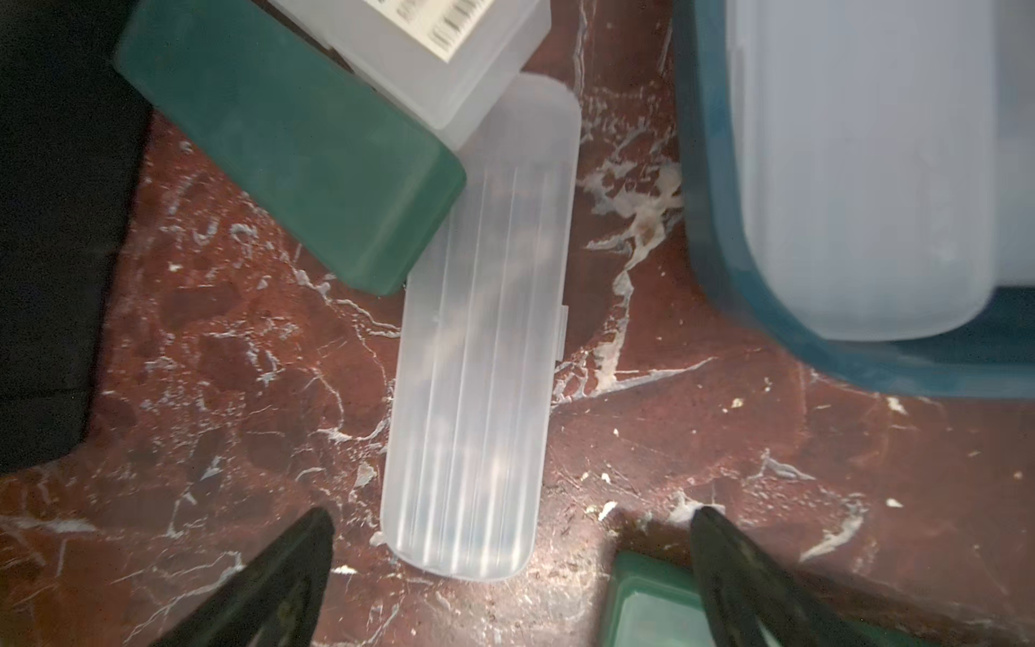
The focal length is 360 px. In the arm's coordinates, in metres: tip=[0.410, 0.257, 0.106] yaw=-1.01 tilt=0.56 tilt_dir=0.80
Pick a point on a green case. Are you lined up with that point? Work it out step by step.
Green case: pixel (336, 163)
Going straight down, the gripper lands at: (535, 443)
Offset right in the picture ≈ -0.082 m
Offset up in the picture ≈ 0.115 m
Picture right, in the arm's axes = (cos(yaw), sin(yaw)) = (cos(-1.01), sin(-1.01)) = (0.532, -0.847)
Picture up, in the arm's axes = (-sin(yaw), cos(yaw)) = (0.847, 0.532)
Move = offset right · picture right + offset up · picture up = -0.082 · (0.532, -0.847) + 0.115 · (0.847, 0.532) = (0.054, 0.131) m
New position = tip + move = (0.410, 0.257) + (0.054, 0.131) = (0.464, 0.388) m
Length of the move = √(0.054² + 0.131²) = 0.142 m
Lined up (within 0.02 m)? 0.142 ≥ 0.02, so no
